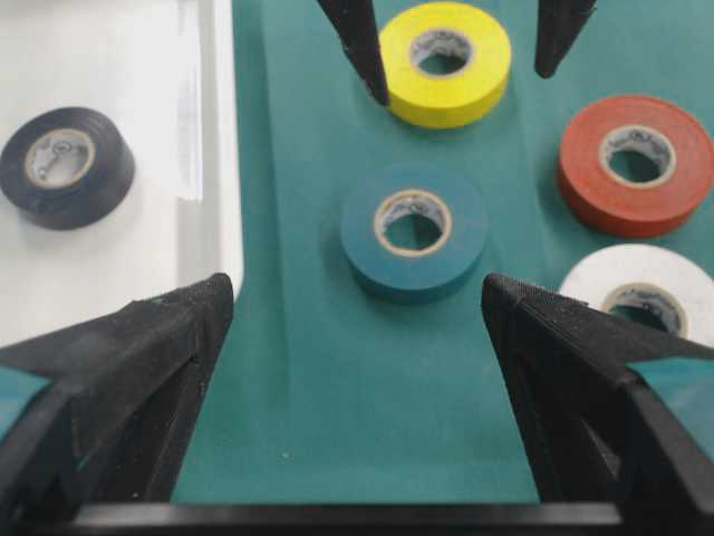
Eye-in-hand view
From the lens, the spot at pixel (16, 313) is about 35.7 cm away.
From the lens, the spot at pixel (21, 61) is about 43.4 cm away.
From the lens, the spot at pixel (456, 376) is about 32.6 cm away.
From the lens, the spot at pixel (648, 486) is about 9.0 cm away.
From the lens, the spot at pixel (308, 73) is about 41.2 cm away.
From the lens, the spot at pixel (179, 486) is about 31.5 cm away.
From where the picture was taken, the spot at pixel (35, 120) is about 38.4 cm away.
